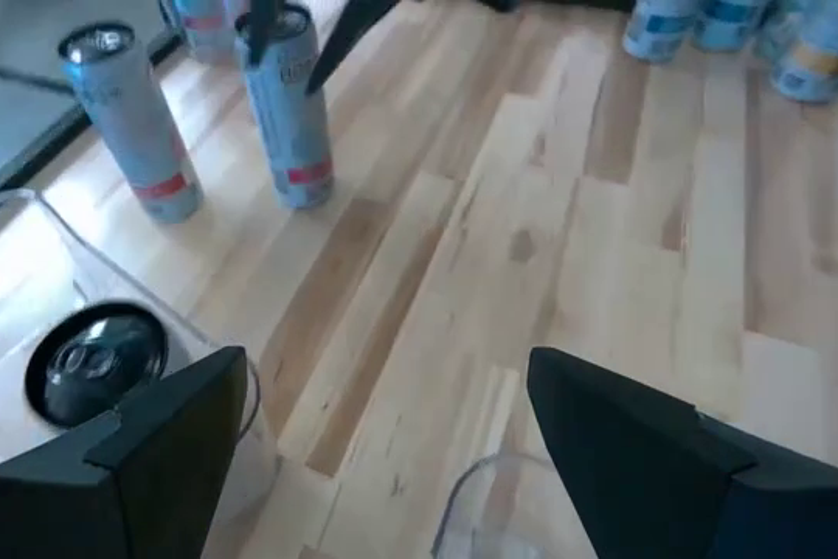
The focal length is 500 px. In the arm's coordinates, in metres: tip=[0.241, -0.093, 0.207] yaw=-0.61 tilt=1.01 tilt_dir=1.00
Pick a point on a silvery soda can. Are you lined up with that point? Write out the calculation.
Silvery soda can: pixel (292, 121)
Where the gripper would land, going straight down: (396, 556)
Error right in the image ≈ -0.060 m
Error up in the image ≈ 0.273 m
Image right, in the arm's axes = (cos(yaw), sin(yaw)) = (cos(-0.61), sin(-0.61)) = (0.820, -0.573)
Image up, in the arm's axes = (-sin(yaw), cos(yaw)) = (0.573, 0.820)
Move = error right × image right + error up × image up = -0.060 × (0.820, -0.573) + 0.273 × (0.573, 0.820) = (0.107, 0.258) m
Target = tip + move = (0.241, -0.093) + (0.107, 0.258) = (0.348, 0.165) m
Length of the move = √(0.107² + 0.258²) = 0.279 m
Lined up (within 0.02 m)? 0.279 ≥ 0.02, so no
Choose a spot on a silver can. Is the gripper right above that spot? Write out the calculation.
Silver can: pixel (103, 52)
Where the gripper would land, going straight down: (396, 556)
Error right in the image ≈ -0.182 m
Error up in the image ≈ 0.284 m
Image right, in the arm's axes = (cos(yaw), sin(yaw)) = (cos(-0.61), sin(-0.61)) = (0.820, -0.573)
Image up, in the arm's axes = (-sin(yaw), cos(yaw)) = (0.573, 0.820)
Move = error right × image right + error up × image up = -0.182 × (0.820, -0.573) + 0.284 × (0.573, 0.820) = (0.013, 0.337) m
Target = tip + move = (0.241, -0.093) + (0.013, 0.337) = (0.254, 0.244) m
Length of the move = √(0.013² + 0.337²) = 0.337 m
Lined up (within 0.02 m)? 0.337 ≥ 0.02, so no
